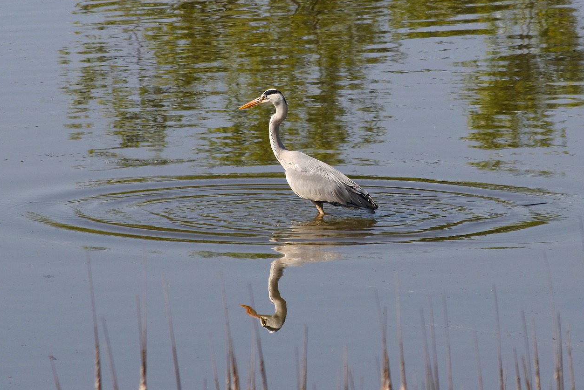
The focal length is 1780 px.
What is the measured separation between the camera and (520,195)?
22.2 m

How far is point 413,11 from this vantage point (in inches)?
1959

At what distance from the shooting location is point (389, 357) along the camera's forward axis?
12.9 meters

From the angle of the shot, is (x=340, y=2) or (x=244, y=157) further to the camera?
(x=340, y=2)

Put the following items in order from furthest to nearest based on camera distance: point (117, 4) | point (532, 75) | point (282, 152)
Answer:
point (117, 4) > point (532, 75) > point (282, 152)

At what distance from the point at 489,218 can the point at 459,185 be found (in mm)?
2732

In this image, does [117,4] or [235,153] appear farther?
[117,4]

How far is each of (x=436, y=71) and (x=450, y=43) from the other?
587cm

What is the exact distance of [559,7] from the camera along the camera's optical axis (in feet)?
163

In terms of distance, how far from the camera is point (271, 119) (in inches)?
933

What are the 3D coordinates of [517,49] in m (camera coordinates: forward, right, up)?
(40.81, 5.18, 3.34)

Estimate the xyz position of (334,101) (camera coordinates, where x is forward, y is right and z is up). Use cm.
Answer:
(3222, 77, 169)

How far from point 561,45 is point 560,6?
964cm

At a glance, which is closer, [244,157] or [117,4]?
[244,157]

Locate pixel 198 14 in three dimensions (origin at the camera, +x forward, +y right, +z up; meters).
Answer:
(50.75, -2.68, 5.15)

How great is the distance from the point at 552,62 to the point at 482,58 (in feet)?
5.30

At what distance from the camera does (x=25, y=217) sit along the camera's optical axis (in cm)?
2063

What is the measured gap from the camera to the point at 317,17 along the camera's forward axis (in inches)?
1944

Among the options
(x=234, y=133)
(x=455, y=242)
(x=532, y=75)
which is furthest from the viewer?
(x=532, y=75)

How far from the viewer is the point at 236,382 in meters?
8.52

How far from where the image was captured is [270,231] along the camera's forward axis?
19.9 m

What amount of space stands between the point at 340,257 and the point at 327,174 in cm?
460

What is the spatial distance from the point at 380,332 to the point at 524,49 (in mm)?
27984
